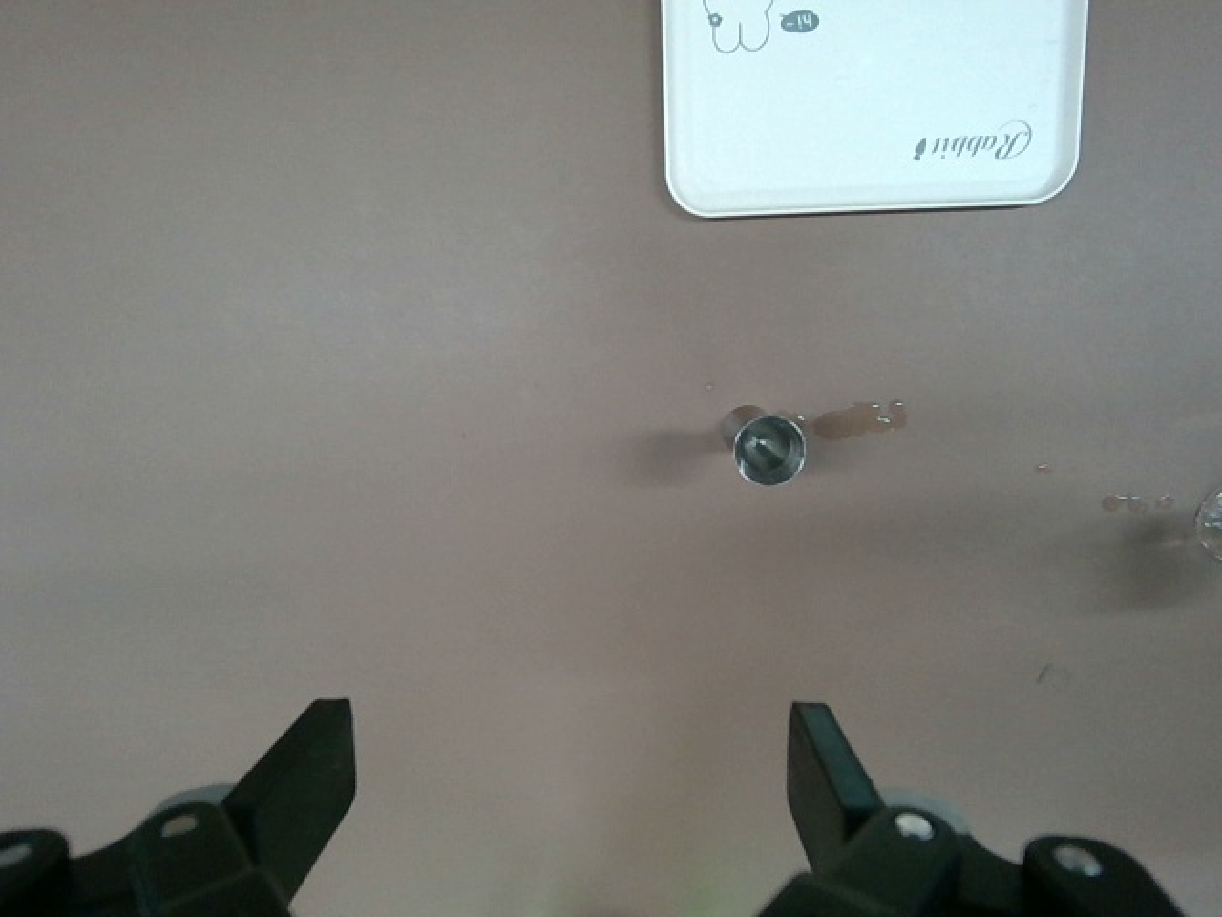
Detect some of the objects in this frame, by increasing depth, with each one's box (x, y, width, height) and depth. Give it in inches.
1. small metallic cup: [722, 405, 86, 80]; 19.7 in
2. white plastic tray: [663, 0, 425, 218]; 22.0 in

